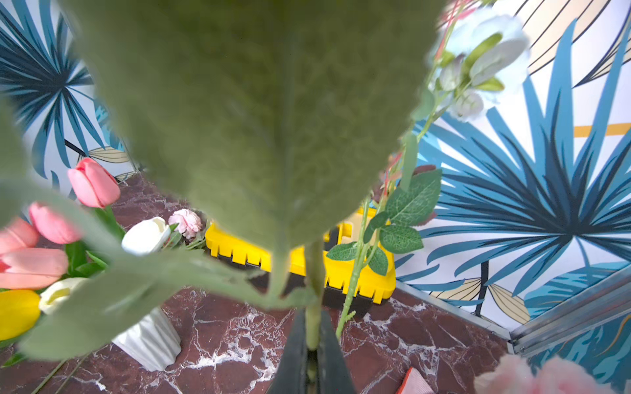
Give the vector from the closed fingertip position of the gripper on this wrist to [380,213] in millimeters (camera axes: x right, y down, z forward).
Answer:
(56, -36, 84)

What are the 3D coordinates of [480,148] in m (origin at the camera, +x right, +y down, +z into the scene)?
(0.285, -0.071, 0.370)

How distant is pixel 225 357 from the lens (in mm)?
417

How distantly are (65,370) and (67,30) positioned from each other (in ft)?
2.28

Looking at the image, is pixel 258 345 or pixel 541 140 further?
pixel 258 345

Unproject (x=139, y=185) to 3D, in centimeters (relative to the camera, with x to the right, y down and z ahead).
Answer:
(-54.2, -2.7, 70.4)

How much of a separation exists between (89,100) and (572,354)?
1268mm

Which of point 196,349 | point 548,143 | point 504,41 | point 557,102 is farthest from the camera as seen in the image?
point 196,349

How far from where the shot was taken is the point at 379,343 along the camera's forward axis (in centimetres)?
46.6

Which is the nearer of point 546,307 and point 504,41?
point 504,41

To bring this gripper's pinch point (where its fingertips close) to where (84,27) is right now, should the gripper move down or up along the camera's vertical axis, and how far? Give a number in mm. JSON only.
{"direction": "up", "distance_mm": 86}

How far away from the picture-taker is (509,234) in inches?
16.70

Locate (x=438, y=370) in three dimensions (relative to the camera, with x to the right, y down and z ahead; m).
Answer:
(0.259, 0.332, 0.445)

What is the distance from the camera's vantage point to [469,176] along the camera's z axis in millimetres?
399

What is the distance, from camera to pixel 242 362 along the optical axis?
1.360 ft

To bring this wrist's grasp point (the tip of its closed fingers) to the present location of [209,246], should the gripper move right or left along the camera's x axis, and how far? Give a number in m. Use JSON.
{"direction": "left", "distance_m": 0.189}

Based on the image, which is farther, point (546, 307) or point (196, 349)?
point (546, 307)

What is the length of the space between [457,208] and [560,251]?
0.18 metres

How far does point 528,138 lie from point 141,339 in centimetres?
63.0

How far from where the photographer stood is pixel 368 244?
7.88 inches

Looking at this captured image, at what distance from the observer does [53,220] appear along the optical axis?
7.99 inches

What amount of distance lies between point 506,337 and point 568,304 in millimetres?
148

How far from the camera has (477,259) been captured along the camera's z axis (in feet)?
1.56

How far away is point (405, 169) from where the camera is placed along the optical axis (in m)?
0.16

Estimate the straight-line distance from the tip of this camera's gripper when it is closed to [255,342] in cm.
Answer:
42.5

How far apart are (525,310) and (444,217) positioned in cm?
28.6

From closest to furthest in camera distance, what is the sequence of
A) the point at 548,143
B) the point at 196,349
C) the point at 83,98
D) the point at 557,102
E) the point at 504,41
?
the point at 504,41 → the point at 557,102 → the point at 548,143 → the point at 196,349 → the point at 83,98
